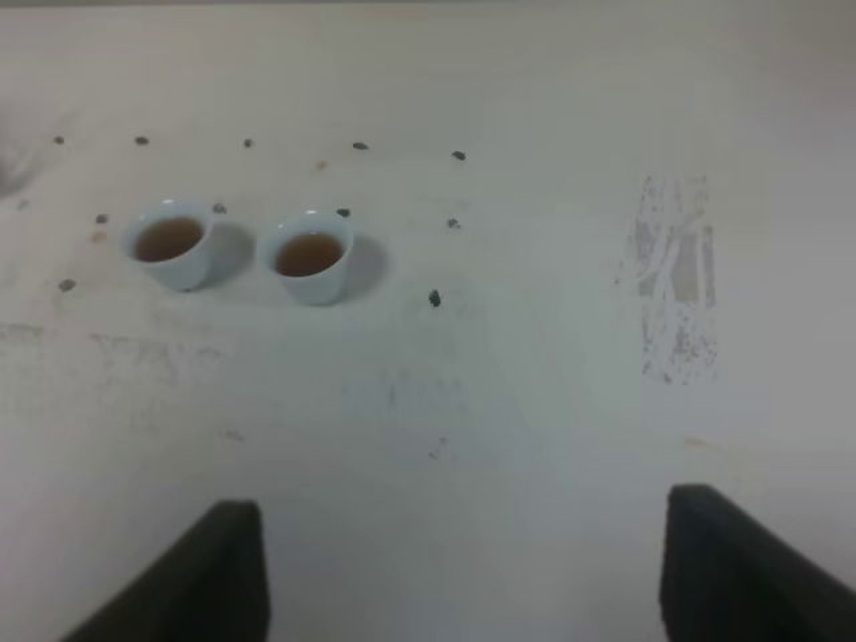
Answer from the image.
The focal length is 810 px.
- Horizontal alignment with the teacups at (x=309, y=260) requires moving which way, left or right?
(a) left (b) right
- a
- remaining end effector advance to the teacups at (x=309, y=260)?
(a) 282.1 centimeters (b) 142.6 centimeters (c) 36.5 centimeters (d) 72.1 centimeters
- c
